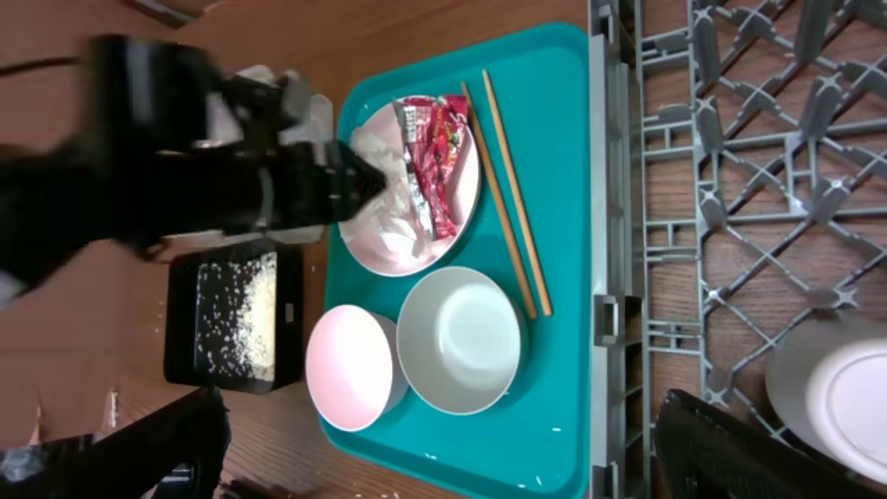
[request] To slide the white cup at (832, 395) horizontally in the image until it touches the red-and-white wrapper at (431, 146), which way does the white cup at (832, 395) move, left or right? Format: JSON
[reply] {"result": "left"}
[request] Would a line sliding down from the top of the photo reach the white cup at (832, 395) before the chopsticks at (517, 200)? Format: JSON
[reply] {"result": "no"}
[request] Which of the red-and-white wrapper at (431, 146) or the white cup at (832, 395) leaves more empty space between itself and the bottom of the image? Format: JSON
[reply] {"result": "the red-and-white wrapper"}
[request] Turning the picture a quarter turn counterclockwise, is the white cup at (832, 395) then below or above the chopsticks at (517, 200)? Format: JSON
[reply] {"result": "above"}
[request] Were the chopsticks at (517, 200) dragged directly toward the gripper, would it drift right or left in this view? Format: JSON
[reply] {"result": "left"}
